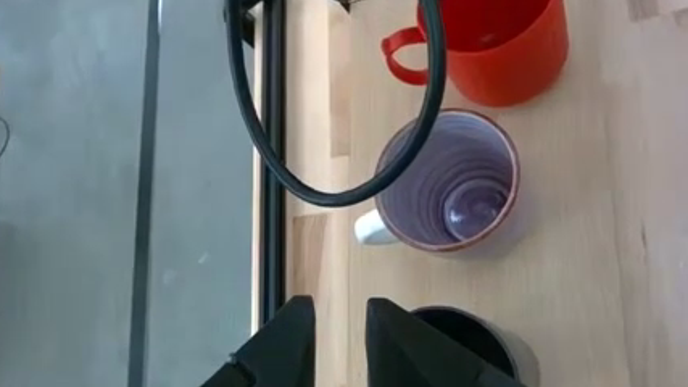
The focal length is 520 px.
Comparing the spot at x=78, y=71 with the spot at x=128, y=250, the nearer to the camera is the spot at x=128, y=250.
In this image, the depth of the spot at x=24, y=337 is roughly 1.99 meters.
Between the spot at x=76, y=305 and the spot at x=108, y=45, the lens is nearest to the spot at x=76, y=305.
